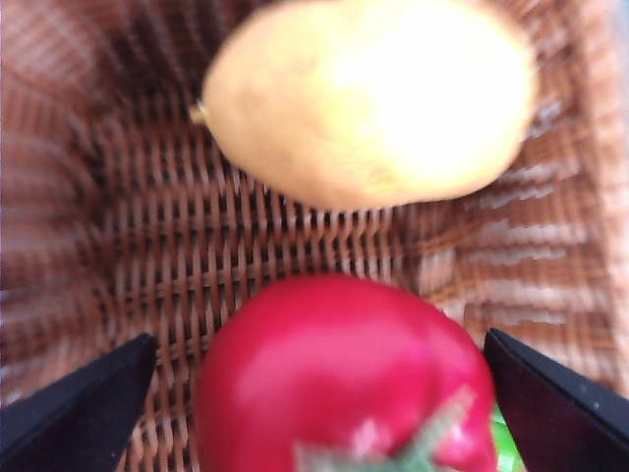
For alignment with the rounded orange fruit, how should the TCP move across and up or down in its own frame? Report lengths in centimetres.
1.0 cm to the right, then 6.4 cm up

Which side of the fingers is the tomato on, and how far over? Report lengths in centimetres.
0.4 cm to the right

Find the distance between the tomato and the camera. Report lengths in centimetres.
9.4 cm

How far in front of the end effector tip, along its axis, is the rounded orange fruit? Report lengths in centimetres.
0.9 cm

